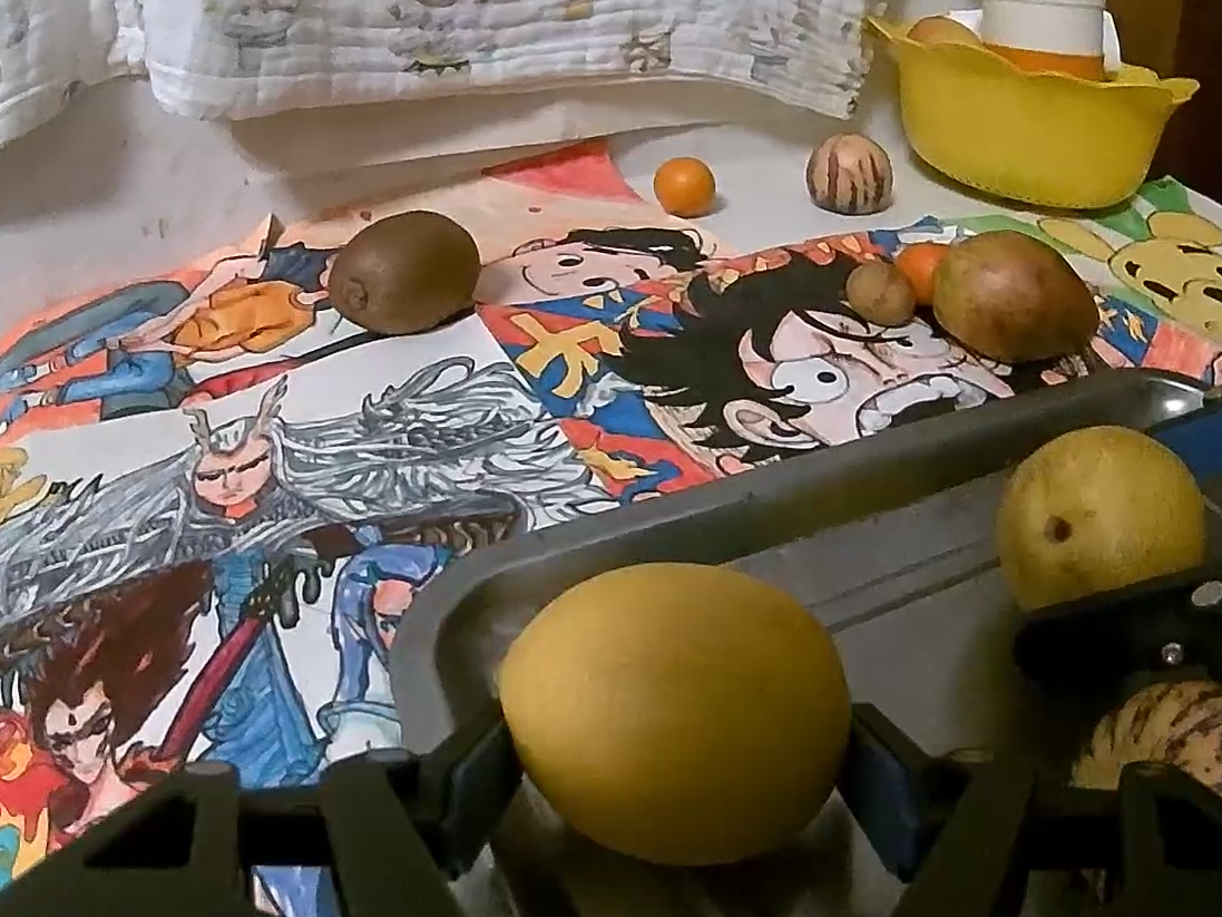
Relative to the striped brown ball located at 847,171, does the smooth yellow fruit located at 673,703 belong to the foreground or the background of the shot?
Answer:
the foreground
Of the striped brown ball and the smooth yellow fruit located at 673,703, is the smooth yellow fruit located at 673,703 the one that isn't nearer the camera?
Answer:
no
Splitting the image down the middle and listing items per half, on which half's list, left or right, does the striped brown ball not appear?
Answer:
left
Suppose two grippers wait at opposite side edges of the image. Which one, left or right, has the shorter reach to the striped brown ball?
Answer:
right
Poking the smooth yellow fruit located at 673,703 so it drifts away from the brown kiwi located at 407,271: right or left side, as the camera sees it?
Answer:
left
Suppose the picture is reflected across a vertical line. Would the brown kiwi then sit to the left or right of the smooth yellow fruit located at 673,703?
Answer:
right
